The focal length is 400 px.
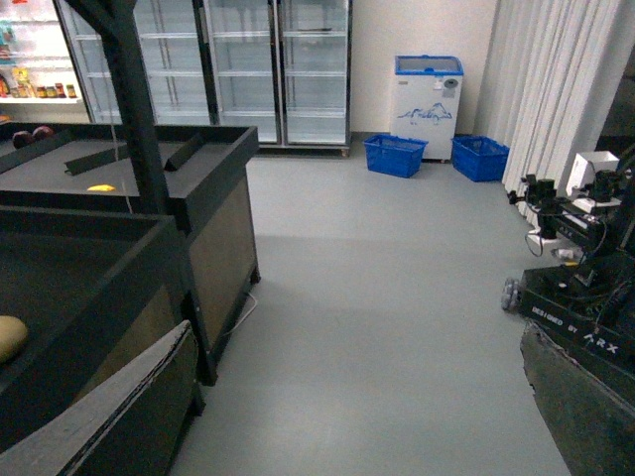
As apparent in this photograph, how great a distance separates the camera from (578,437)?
0.081m

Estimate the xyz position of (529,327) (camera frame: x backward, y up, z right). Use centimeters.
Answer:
(-9.7, -2.1, 5.2)

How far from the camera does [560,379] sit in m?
0.086

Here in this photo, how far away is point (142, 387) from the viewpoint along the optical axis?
0.074 meters

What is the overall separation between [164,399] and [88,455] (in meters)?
0.022

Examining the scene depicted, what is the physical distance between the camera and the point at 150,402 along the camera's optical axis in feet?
0.250

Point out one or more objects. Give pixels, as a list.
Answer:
- pale yellow fruit [8, 337]

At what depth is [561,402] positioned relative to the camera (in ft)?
0.281

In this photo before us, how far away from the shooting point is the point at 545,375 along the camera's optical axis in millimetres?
90

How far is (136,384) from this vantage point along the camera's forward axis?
7.5cm

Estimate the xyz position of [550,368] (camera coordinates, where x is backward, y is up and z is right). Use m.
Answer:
(-0.089, -0.029, 0.053)

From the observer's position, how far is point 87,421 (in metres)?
0.066
